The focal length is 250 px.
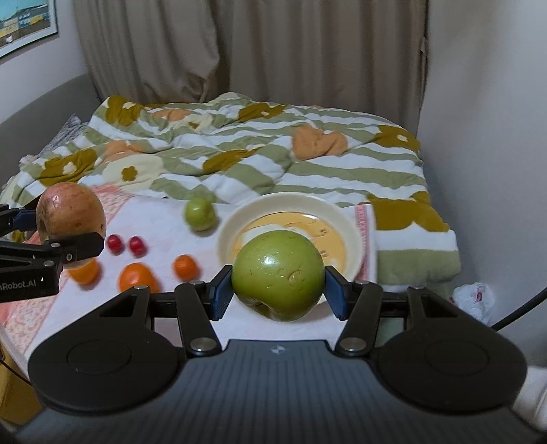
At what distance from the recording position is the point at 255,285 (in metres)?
0.12

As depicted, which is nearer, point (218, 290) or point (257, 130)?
point (218, 290)

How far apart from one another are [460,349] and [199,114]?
1.32 meters

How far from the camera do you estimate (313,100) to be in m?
1.35

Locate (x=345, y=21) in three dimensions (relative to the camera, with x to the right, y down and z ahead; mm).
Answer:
(346, -963, 990)

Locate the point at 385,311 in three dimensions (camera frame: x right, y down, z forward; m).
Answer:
(0.042, 0.038, 0.087)

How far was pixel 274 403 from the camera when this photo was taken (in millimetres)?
39

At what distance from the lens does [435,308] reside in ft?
0.24

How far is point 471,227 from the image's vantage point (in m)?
0.65

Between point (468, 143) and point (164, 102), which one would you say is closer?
point (468, 143)

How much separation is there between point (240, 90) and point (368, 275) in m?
1.39

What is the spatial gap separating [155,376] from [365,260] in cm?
33.4

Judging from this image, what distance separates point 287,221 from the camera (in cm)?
39.9

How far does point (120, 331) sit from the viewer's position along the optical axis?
0.181ft

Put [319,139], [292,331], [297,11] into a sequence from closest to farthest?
[292,331], [319,139], [297,11]

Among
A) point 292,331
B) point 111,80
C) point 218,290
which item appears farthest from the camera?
point 111,80

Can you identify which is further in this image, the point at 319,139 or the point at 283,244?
the point at 319,139

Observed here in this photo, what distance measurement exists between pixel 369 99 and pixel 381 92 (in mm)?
88

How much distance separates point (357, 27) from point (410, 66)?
0.34 meters

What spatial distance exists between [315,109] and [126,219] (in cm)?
105.9

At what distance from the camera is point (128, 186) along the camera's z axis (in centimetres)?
81.8

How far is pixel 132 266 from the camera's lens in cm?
29.9

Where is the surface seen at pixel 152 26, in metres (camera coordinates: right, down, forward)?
(-0.711, -1.064, 1.037)
